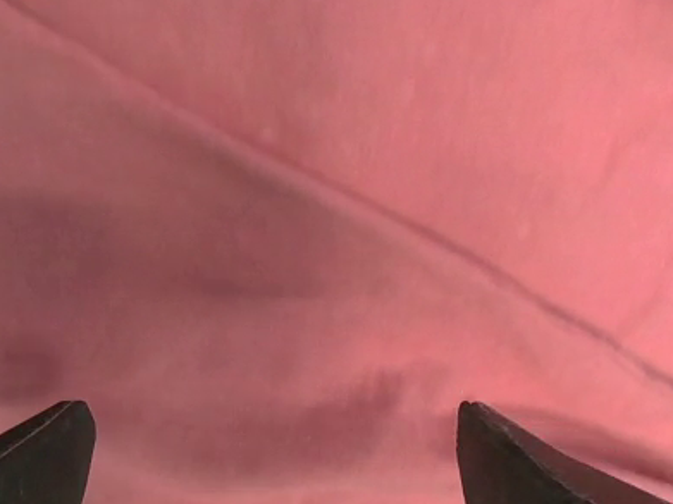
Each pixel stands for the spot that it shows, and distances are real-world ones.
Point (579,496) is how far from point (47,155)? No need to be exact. around 13 cm
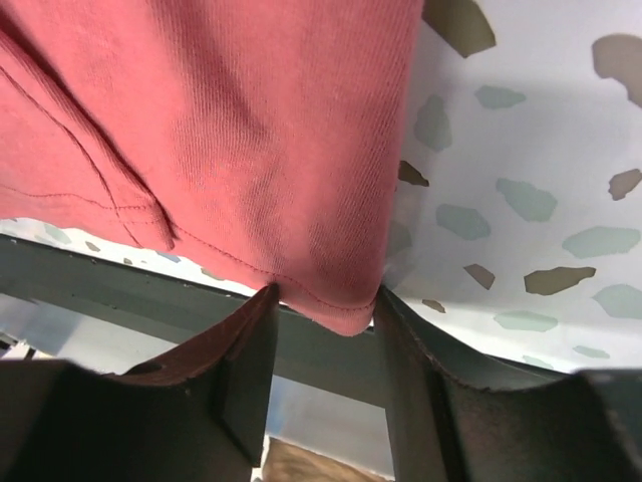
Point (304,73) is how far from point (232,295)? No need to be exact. around 15 cm
